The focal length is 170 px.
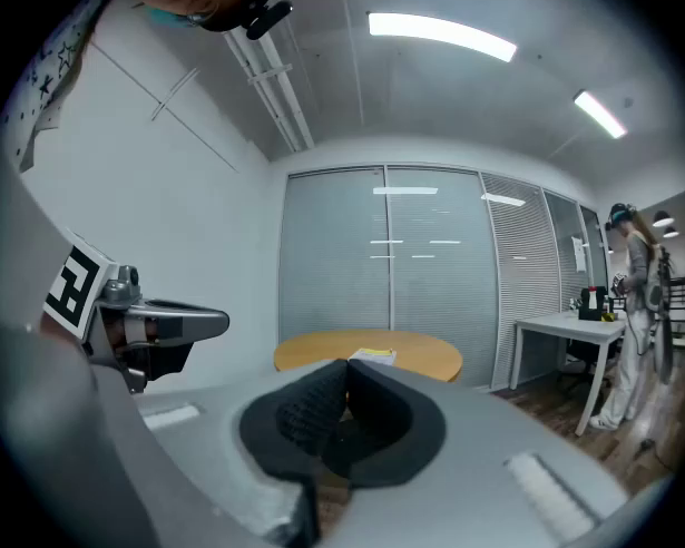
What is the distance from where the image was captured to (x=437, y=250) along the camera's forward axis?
1.425 m

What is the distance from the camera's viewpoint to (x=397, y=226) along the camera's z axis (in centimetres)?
150.5

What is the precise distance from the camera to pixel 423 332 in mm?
1367

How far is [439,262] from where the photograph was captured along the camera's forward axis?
4.627 ft

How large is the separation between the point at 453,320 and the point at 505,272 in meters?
0.767

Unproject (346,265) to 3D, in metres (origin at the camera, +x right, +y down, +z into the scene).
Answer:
(0.041, -0.077, 1.536)

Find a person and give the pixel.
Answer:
(637, 315)

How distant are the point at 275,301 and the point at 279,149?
6.184 ft

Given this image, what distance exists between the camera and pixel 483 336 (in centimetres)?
126.2

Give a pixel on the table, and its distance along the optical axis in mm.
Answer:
(420, 351), 776 mm

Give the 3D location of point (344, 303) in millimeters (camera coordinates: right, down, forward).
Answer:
(20, 268, 1501)

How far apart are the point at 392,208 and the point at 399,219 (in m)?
0.132

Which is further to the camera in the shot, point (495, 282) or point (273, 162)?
point (273, 162)

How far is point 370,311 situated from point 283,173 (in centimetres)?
180.8

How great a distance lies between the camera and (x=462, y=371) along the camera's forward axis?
1258 mm

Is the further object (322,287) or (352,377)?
(322,287)

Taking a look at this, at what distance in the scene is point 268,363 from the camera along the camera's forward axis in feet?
4.990

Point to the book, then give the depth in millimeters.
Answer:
(373,355), 715 millimeters

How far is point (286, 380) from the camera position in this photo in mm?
75

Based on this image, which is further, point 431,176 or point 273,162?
point 273,162
